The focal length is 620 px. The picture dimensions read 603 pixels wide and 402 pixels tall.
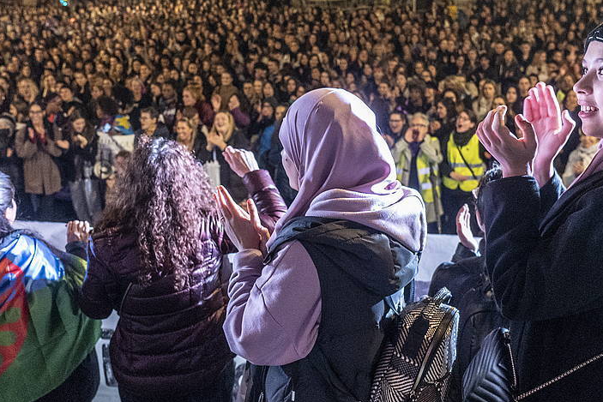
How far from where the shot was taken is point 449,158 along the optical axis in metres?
6.09

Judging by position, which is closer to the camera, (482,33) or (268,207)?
(268,207)

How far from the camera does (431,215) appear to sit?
6086mm

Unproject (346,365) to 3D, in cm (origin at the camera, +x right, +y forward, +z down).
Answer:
(13, 186, 48)

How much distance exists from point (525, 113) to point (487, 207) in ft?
1.15

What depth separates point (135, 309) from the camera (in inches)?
98.7

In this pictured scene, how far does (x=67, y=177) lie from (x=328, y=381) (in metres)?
5.80

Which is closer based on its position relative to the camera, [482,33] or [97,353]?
[97,353]

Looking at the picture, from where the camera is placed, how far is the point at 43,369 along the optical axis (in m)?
2.66

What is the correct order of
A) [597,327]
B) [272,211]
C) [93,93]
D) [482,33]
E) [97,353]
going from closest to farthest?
[597,327], [272,211], [97,353], [93,93], [482,33]

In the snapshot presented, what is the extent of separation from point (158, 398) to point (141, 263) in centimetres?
57

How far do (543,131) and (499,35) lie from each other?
561 inches

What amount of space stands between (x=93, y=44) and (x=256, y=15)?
8.01 meters

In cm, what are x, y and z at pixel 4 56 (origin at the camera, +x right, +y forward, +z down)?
(-755, 1563, -370)

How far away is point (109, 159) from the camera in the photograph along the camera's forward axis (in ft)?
21.9

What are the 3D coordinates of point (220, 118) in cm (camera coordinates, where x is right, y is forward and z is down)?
(-88, 670, -90)

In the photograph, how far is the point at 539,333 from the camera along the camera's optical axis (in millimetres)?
1763

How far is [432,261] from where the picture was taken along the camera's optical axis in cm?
331

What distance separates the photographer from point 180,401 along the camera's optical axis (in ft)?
8.67

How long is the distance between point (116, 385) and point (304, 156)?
7.09 feet

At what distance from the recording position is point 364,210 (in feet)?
5.70

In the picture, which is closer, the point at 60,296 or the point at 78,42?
the point at 60,296

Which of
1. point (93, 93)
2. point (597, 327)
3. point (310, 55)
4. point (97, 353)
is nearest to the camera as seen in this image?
point (597, 327)
